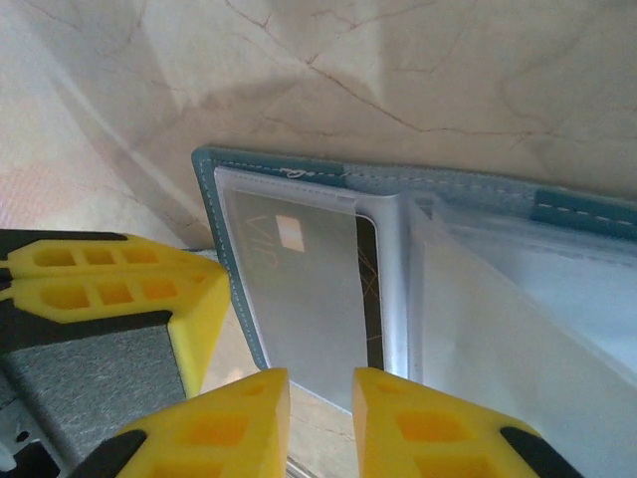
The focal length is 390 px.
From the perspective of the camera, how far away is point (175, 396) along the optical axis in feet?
0.375

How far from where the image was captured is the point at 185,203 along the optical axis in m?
0.151

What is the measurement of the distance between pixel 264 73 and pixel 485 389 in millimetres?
99

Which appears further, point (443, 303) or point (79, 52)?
point (79, 52)

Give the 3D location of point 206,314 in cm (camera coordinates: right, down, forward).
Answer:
(-3.3, 2.3, 11.9)

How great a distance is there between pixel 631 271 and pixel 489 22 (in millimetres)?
51

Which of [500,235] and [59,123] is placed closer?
[500,235]

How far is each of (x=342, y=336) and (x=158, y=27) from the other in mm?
107

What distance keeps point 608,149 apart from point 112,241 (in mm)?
133

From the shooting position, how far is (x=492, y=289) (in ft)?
0.284

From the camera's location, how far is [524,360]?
8.9 centimetres

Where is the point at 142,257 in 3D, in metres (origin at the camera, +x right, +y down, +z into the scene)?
(-0.057, 0.006, 0.130)

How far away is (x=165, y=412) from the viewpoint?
6.9 cm

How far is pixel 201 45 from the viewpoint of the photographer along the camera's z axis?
0.106m

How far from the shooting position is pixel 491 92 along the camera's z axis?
72mm

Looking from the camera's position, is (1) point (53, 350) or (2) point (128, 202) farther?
(2) point (128, 202)

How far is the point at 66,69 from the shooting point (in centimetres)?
15.1

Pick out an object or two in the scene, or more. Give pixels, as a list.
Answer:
- loose clear sleeve (498, 319)
